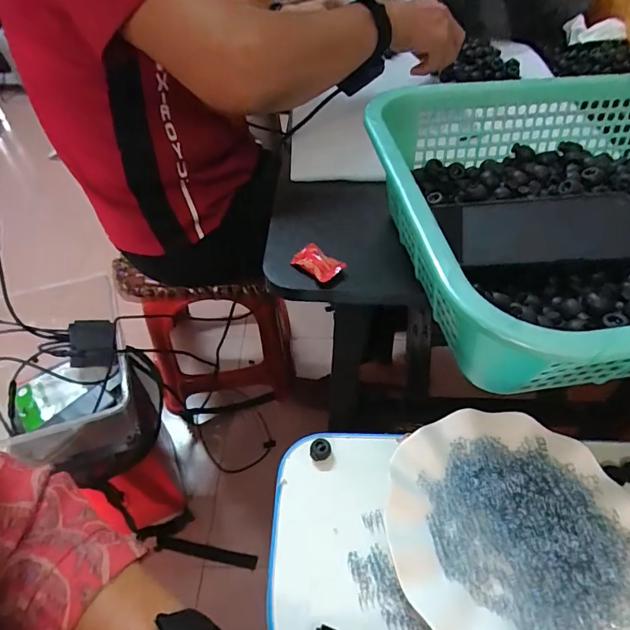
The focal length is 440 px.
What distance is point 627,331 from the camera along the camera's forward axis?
21.4cm

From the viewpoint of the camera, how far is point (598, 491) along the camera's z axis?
34.2 cm

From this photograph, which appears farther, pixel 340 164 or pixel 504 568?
pixel 340 164

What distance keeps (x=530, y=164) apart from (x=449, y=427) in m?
0.255

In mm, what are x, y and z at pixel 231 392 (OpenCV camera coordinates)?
(-207, 193, 1099)

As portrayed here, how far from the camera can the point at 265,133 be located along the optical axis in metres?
0.809

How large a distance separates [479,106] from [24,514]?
19.22 inches

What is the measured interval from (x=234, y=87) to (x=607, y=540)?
553 mm

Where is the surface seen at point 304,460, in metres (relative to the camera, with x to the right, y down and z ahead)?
(-0.009, 0.124, 0.375)

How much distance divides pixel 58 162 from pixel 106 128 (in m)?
2.081

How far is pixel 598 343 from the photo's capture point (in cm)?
21.0

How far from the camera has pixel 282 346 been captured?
3.338ft

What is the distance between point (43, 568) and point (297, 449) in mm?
191

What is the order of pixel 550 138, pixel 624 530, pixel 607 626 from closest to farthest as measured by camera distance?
pixel 607 626 → pixel 624 530 → pixel 550 138

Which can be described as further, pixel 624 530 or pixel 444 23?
pixel 444 23

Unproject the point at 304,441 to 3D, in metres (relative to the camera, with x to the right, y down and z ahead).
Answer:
(-0.010, 0.111, 0.388)

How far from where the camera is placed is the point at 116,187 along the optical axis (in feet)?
2.160

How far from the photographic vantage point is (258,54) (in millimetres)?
425

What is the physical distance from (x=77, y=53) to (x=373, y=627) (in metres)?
0.631

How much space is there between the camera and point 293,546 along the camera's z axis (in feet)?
1.110

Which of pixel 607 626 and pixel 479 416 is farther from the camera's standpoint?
pixel 479 416

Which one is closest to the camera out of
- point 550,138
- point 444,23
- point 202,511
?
point 550,138

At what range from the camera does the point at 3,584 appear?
0.271m
